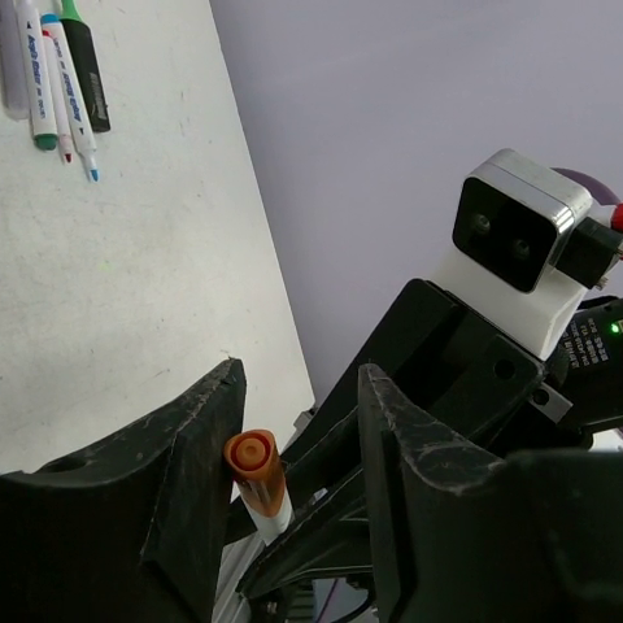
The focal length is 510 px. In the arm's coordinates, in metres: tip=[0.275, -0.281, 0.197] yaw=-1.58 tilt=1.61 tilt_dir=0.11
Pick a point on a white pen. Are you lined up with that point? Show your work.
White pen: pixel (78, 120)
Spot straight below the gripper: left of the image
Gap right in the image ≈ -0.028 m (measured parallel to the ground, though from here the point appears right of the landing spot)
Gap up in the image ≈ 0.250 m
Image right, in the arm's axes = (cos(yaw), sin(yaw)) = (cos(-1.58), sin(-1.58)) = (-0.009, -1.000)
Image up, in the arm's axes = (-sin(yaw), cos(yaw)) = (1.000, -0.009)
Move = gap right × image right + gap up × image up = -0.028 × (-0.009, -1.000) + 0.250 × (1.000, -0.009) = (0.250, 0.026) m
Target = tip + move = (0.275, -0.281) + (0.250, 0.026) = (0.525, -0.255) m
Distance to move = √(0.250² + 0.026²) = 0.251 m
Lined up (within 0.02 m)? 0.251 ≥ 0.02, so no
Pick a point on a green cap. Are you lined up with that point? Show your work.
Green cap: pixel (47, 142)
Spot straight below the gripper: left of the image
Gap right in the image ≈ -0.032 m (measured parallel to the ground, though from here the point appears right of the landing spot)
Gap up in the image ≈ 0.208 m
Image right, in the arm's axes = (cos(yaw), sin(yaw)) = (cos(-1.58), sin(-1.58)) = (-0.009, -1.000)
Image up, in the arm's axes = (-sin(yaw), cos(yaw)) = (1.000, -0.009)
Move = gap right × image right + gap up × image up = -0.032 × (-0.009, -1.000) + 0.208 × (1.000, -0.009) = (0.208, 0.030) m
Target = tip + move = (0.275, -0.281) + (0.208, 0.030) = (0.483, -0.251) m
Distance to move = √(0.208² + 0.030²) = 0.210 m
Lined up (within 0.02 m)? 0.210 ≥ 0.02, so no
